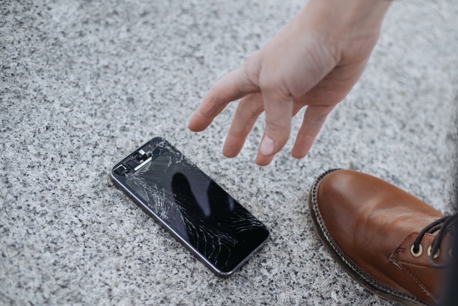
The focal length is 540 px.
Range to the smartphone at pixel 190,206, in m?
0.426
